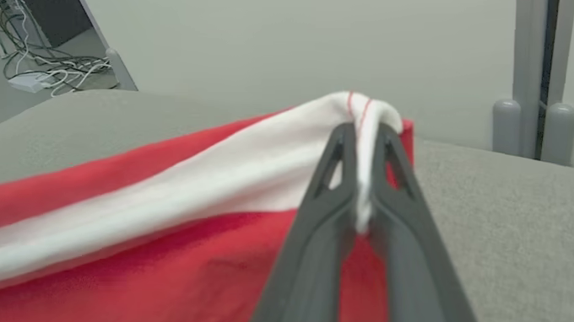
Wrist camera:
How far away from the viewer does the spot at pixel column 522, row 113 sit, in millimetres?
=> 522 millimeters
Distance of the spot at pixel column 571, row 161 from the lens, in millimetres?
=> 529 millimeters
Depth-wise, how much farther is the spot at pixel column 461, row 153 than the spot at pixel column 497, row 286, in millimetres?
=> 112 millimeters
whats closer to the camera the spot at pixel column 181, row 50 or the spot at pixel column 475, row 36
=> the spot at pixel column 475, row 36
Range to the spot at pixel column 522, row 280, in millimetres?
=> 213 millimeters
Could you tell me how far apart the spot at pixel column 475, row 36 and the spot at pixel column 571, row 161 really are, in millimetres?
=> 233 millimeters
